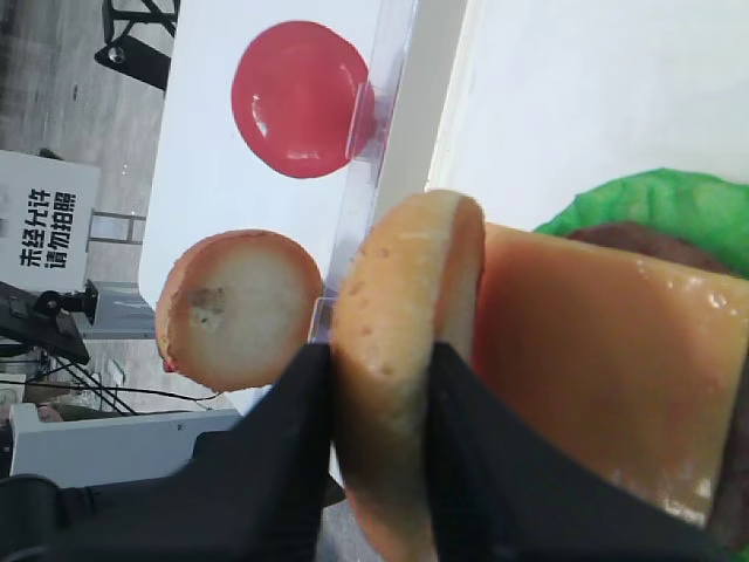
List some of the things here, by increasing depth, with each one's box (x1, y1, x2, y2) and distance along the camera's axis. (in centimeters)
1. orange cheese slice: [474, 225, 749, 525]; 14.4 cm
2. green lettuce: [537, 169, 749, 277]; 16.2 cm
3. red tomato slice: [232, 21, 373, 178]; 28.9 cm
4. white sign: [0, 151, 99, 292]; 262.2 cm

